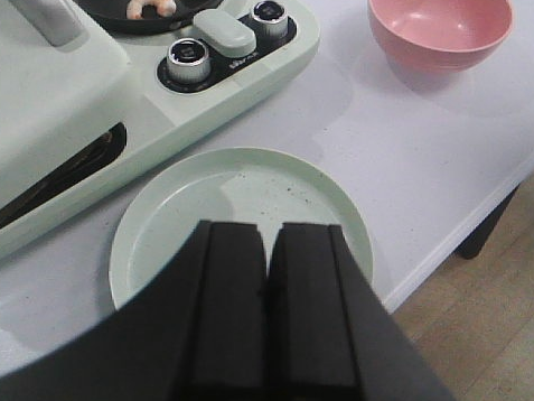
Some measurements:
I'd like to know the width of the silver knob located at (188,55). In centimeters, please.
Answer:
Somewhere near 3.2 centimeters.
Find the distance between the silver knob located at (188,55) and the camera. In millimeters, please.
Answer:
The camera is 429 millimeters from the silver knob located at (188,55).
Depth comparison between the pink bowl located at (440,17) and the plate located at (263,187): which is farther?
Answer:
The more distant is the pink bowl.
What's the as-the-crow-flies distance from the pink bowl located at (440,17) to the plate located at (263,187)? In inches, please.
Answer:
They're about 11.0 inches apart.
